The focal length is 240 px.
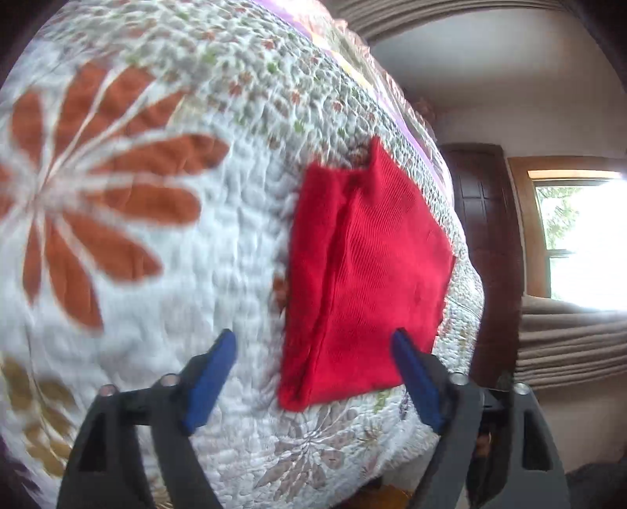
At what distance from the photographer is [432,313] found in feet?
1.475

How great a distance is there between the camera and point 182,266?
13.7 cm

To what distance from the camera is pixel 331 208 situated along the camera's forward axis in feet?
0.675

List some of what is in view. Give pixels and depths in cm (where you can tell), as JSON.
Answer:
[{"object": "small red ribbed garment", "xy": [364, 269], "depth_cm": 25.0}, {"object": "dark wooden door", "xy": [490, 242], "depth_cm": 113.1}, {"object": "white quilted bedspread", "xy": [220, 242], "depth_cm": 15.4}, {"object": "bright window", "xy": [579, 234]}]

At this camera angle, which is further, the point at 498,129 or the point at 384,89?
the point at 498,129

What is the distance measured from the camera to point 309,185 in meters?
0.201

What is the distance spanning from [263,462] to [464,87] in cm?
210.9

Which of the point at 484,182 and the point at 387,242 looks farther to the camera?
the point at 484,182

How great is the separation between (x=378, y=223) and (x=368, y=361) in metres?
0.169

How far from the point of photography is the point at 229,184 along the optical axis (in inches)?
5.98

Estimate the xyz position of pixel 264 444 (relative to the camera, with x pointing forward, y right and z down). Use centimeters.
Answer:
(18.6, -5.1, 18.1)

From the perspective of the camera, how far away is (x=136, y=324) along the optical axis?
11.4cm

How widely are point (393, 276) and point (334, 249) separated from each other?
12.1 cm

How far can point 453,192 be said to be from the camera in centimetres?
125.2

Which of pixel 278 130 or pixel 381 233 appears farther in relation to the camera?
pixel 381 233

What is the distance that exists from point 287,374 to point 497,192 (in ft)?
5.249

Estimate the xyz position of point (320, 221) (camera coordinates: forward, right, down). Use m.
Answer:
(0.203, 0.004, -0.036)

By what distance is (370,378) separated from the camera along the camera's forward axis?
28.5 centimetres
